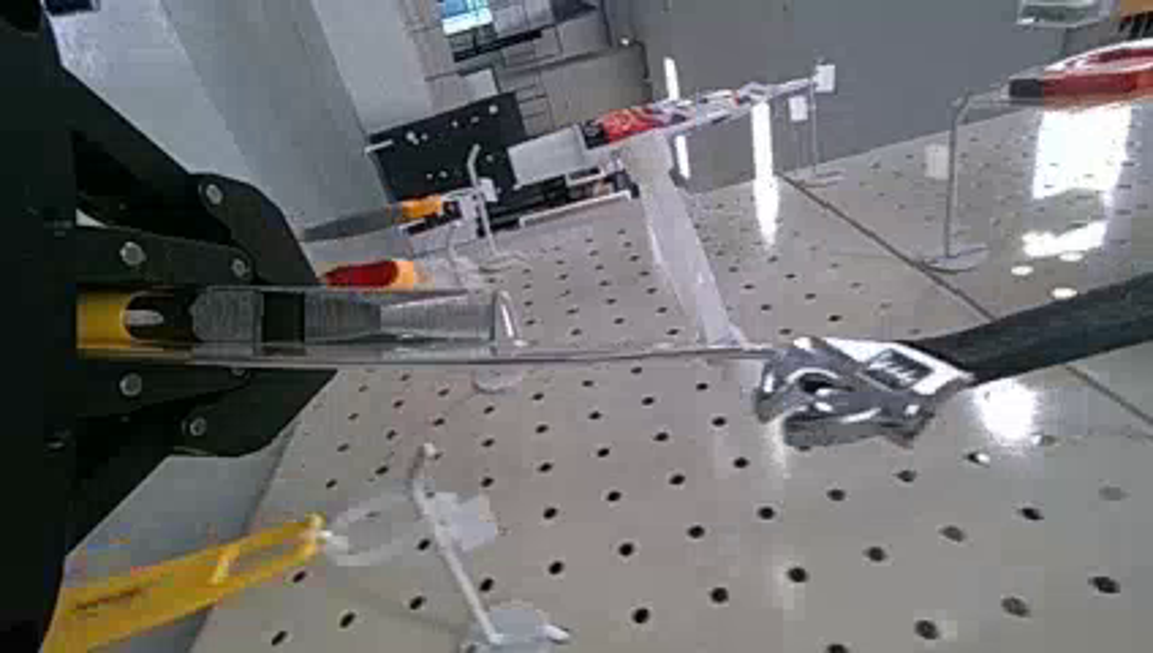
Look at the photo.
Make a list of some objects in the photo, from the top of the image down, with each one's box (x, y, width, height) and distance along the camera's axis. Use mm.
- red handled tool: [1009, 38, 144, 65], 301 mm
- metal pegboard hook: [925, 93, 65, 179], 354 mm
- red handled tool: [324, 261, 97, 30], 305 mm
- adjustable wrench: [756, 275, 397, 171], 158 mm
- yellow plastic tool: [41, 514, 283, 139], 166 mm

